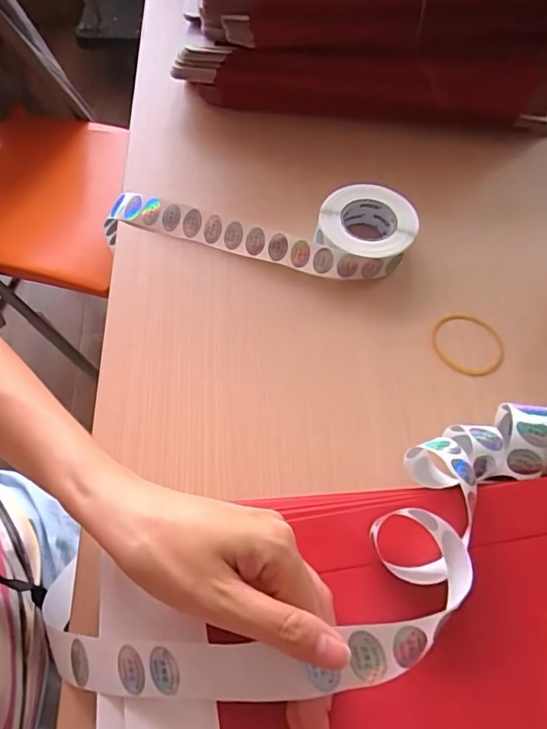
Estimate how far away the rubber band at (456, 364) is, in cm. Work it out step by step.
Edges: (432, 345), (504, 345)
Actual span ≈ 5.3 cm
Span in pixels = 504 - 432 = 72 px
Focal length ≈ 500 px
Depth = focal length * actual span / span in pixels = 500 * 5.3 / 72 = 36.8 cm
